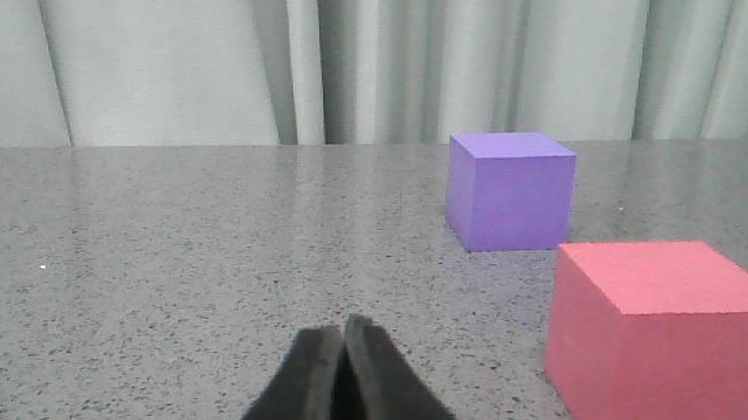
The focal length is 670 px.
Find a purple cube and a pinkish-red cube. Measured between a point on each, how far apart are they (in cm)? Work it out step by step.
Purple cube: pixel (510, 178), depth ≈ 39.5 cm
Pinkish-red cube: pixel (662, 345), depth ≈ 22.2 cm
Offset in the image plane ≈ 6.5 cm
Depth offset = 39.5 - 22.2 = 17.3 cm
Straight-line distance = √(offset in the image plane² + depth offset²) = √(6.5² + 17.3²) = 18.5 cm
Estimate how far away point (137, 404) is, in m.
0.269
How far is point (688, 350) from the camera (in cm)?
22.3
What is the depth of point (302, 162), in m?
0.599
